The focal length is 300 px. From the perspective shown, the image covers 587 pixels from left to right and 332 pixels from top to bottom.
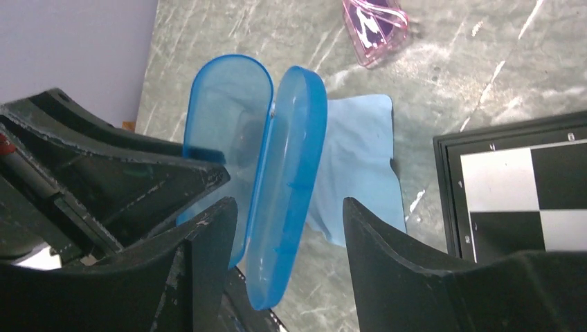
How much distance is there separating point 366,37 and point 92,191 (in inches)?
9.02

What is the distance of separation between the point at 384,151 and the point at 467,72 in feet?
0.264

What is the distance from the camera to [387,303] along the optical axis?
0.240ft

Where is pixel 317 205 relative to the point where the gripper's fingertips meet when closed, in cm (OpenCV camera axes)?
(2.4, 2.1, 14.1)

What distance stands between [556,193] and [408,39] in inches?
5.60

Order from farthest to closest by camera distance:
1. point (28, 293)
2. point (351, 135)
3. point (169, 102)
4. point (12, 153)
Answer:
1. point (169, 102)
2. point (351, 135)
3. point (12, 153)
4. point (28, 293)

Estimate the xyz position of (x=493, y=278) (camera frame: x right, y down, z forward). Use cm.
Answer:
(2.5, 1.5, 3.8)

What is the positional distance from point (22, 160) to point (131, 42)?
456 mm

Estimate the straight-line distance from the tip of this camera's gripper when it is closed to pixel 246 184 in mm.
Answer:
74

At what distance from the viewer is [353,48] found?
260mm

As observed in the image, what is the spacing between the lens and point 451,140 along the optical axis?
195 millimetres

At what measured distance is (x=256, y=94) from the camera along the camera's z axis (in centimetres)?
19.6

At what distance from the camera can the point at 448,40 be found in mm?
211

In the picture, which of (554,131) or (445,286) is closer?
(445,286)

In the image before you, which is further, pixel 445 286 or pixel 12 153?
pixel 12 153

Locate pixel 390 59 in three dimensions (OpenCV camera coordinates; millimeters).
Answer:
(73, -84, 240)

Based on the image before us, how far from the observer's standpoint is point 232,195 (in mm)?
218

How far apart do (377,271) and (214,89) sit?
154 millimetres

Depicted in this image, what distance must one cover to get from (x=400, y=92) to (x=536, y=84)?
8.5cm

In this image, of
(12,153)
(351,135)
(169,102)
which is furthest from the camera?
(169,102)

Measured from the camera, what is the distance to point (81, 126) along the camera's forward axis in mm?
189

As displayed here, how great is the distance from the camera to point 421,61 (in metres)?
0.224

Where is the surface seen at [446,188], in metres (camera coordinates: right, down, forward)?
(0.098, 0.016, 0.198)

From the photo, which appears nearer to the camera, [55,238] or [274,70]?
[55,238]

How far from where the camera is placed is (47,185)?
16.2 centimetres

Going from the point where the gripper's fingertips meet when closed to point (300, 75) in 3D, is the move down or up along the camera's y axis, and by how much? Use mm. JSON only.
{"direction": "up", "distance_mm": 66}

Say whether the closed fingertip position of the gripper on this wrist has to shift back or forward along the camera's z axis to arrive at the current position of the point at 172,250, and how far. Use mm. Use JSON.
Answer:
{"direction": "back", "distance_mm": 68}
